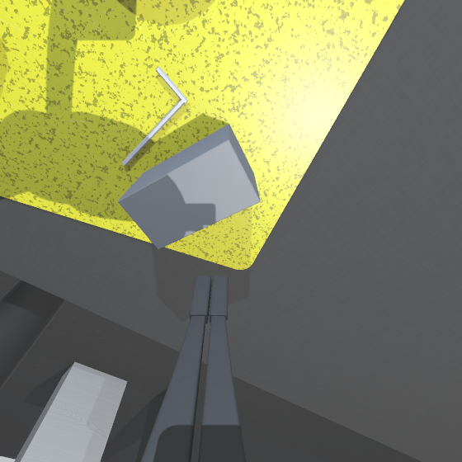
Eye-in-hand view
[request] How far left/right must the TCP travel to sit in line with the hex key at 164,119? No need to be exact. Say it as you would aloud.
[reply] left four centimetres
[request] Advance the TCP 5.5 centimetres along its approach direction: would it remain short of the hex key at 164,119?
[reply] yes
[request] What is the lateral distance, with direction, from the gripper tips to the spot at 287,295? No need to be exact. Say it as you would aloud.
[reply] right seven centimetres
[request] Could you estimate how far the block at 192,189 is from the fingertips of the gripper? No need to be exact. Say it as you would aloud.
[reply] six centimetres
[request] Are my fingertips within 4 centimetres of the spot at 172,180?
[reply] no
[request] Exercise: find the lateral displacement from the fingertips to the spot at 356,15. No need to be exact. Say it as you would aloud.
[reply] right nine centimetres
